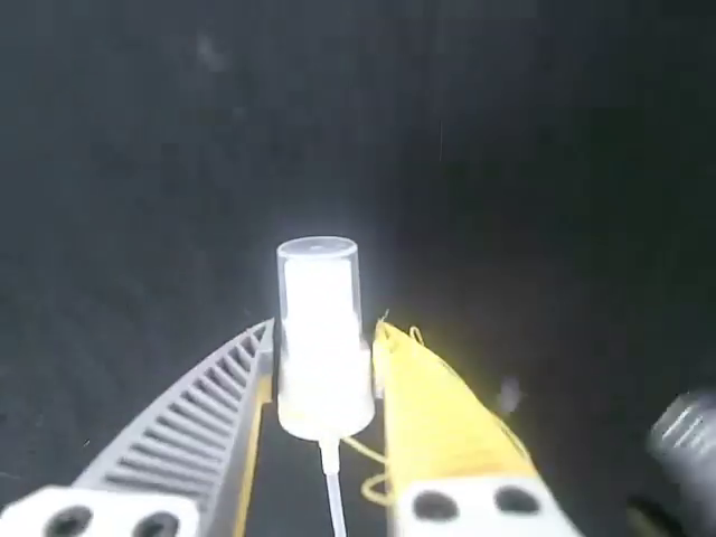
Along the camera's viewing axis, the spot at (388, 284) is 180 mm out.
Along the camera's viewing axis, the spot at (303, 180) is 176 mm out.
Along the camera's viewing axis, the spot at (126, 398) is 199 mm out.
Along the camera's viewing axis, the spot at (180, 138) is 178 mm out.
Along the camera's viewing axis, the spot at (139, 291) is 189 mm out.
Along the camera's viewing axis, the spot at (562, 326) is 177 mm out.
